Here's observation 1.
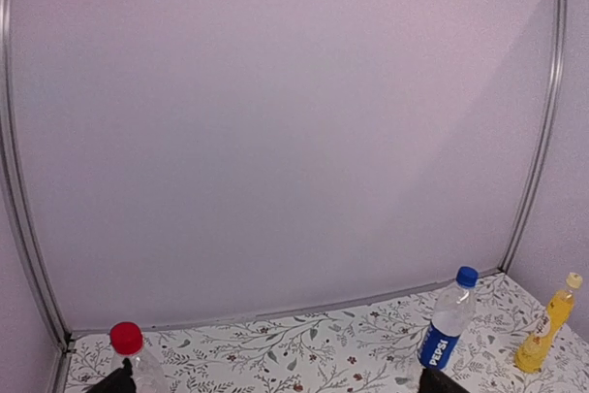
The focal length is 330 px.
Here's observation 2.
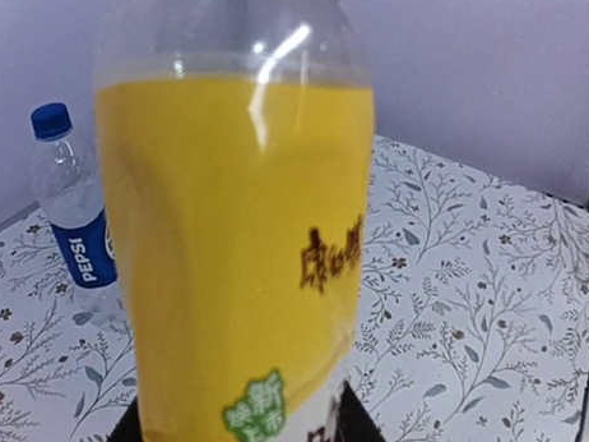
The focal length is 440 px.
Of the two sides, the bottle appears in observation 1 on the right.
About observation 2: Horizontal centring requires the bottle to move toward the right.
